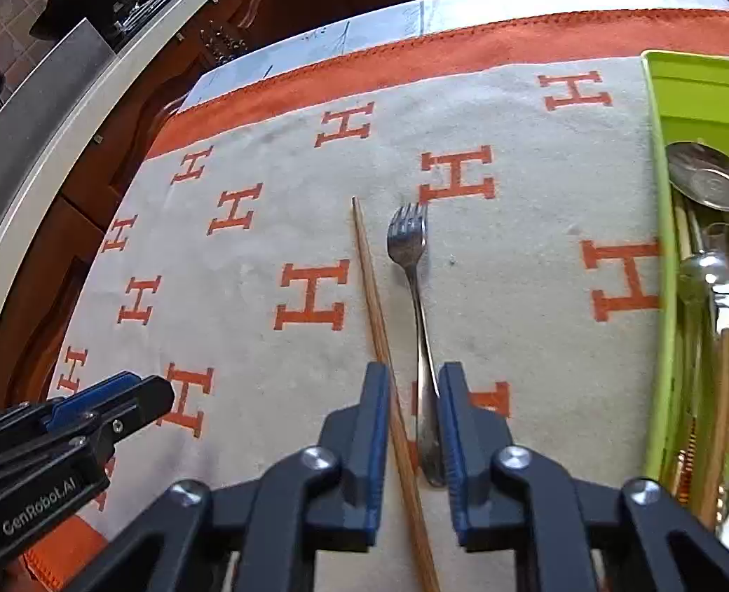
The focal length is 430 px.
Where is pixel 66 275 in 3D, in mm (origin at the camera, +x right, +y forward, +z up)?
(-376, 443, 17)

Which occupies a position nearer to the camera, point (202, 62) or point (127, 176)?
point (127, 176)

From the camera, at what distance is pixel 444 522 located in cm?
16.2

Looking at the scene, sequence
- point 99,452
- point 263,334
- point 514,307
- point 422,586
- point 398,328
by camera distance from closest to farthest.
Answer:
point 99,452 < point 422,586 < point 514,307 < point 398,328 < point 263,334

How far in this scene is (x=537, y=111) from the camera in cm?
24.3

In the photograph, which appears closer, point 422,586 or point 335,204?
point 422,586

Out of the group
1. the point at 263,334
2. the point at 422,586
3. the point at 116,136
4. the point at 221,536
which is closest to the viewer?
the point at 221,536

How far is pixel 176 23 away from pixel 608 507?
74.9 cm

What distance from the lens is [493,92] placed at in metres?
0.267

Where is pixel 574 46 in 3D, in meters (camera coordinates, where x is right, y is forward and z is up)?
(0.158, 0.260, 0.192)

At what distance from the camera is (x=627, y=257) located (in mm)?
179

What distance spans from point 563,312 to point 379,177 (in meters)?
0.147

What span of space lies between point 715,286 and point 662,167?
2.26 inches

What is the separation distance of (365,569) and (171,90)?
674 mm

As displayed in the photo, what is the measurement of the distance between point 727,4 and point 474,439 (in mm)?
464

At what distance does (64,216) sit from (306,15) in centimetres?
77.4

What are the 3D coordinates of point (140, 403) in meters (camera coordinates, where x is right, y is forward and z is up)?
(-0.100, 0.167, -0.048)

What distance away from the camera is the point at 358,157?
288mm

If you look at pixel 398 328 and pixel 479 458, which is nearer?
pixel 479 458

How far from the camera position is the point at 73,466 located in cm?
10.4

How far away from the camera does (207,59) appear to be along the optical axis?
628mm

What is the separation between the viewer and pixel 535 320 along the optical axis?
0.612ft

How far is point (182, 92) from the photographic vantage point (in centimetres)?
59.3
